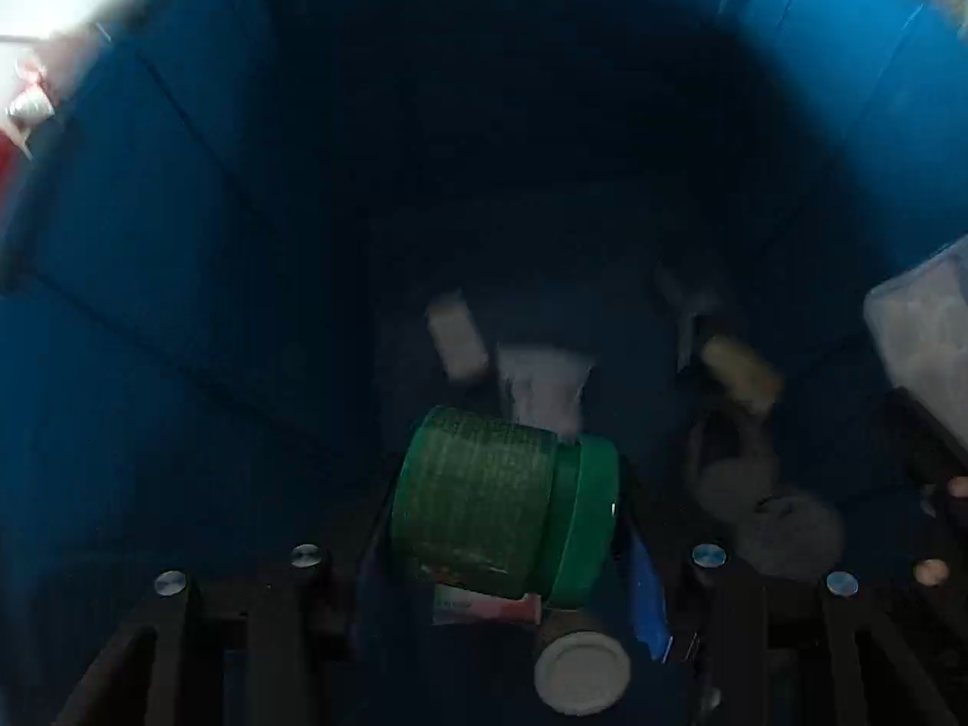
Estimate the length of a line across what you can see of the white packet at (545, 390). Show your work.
Real span ≈ 6.3 cm
Endpoints: (499, 383), (581, 396)
Span in pixels = √((581 - 499)² + (396 - 383)²) = 83 px
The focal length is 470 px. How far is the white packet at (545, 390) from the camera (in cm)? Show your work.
Depth = focal length × real span / span in pixels = 470 × 6.3 / 83 = 35.7 cm
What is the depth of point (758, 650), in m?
0.05
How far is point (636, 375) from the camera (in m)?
0.36
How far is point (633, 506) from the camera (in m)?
0.09
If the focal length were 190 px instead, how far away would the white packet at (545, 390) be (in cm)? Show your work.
Depth = focal length × real span / span in pixels = 190 × 6.3 / 83 = 14.4 cm
